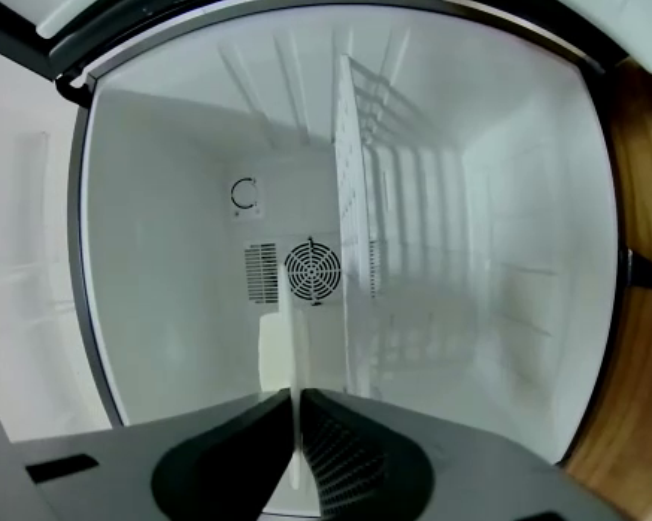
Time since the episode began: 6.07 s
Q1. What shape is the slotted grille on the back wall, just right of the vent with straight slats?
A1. It is round, with slots arranged in rings.

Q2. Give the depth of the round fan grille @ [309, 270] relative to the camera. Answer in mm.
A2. 340

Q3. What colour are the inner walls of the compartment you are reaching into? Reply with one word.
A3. White

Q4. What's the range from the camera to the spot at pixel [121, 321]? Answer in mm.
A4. 152

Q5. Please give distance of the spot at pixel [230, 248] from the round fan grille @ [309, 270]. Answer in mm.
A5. 131

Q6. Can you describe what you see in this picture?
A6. I see my gripper reaching into an empty-looking white compartment, like the inside of a refrigerator, with vents on the back wall and a divider or shelf running across it.

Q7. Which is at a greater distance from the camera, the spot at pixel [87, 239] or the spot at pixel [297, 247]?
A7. spot at pixel [297, 247]

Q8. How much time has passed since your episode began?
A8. 6.07 s have passed since the episode began.

